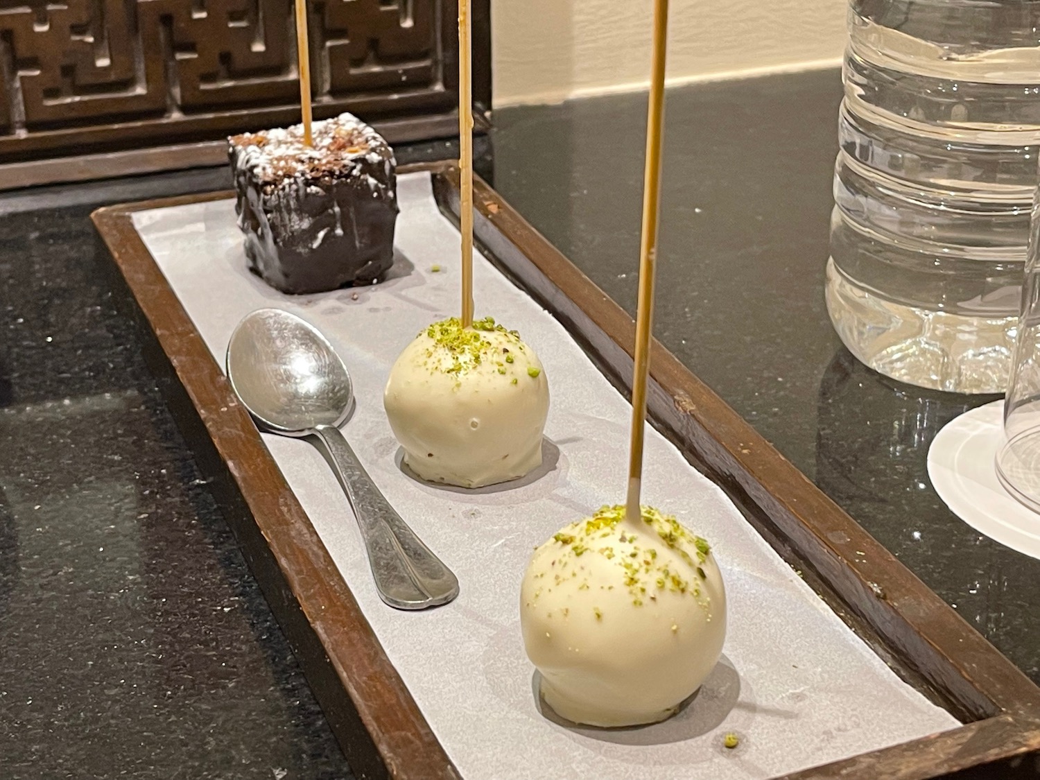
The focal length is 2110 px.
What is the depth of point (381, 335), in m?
0.591
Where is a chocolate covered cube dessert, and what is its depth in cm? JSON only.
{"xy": [315, 203], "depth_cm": 60.5}
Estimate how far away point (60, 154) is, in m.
0.715
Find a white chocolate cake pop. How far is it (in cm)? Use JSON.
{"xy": [622, 617], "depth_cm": 42.8}
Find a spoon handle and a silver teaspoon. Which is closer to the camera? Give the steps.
Spoon handle: at (386, 534), depth ≈ 48.5 cm
Silver teaspoon: at (316, 413), depth ≈ 53.4 cm
Compare the depths: 48.5 < 53.4
Closer to the camera: spoon handle
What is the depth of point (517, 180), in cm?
72.6
